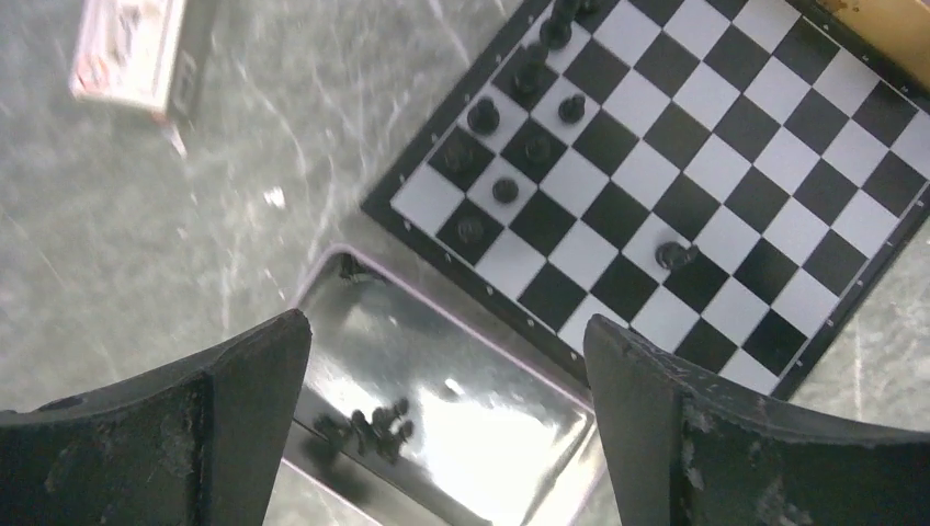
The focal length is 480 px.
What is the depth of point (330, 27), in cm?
30.4
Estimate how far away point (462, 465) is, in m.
0.301
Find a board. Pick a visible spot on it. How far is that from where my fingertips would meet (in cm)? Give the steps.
Where the fingertips would meet: pixel (444, 321), depth ≈ 14.9 cm
Board: pixel (744, 152), depth ≈ 29.3 cm
Ahead = object depth − fingertip depth = 29.3 − 14.9 = 14.4 cm
Right of the fingertips ≈ 18.1 cm
Down from the fingertips ≈ -8.8 cm
Straight-line distance = √(ahead² + right² + down²) = √(14.4² + 18.1² + (-8.8)²) = 24.7 cm
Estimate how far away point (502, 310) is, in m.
0.289
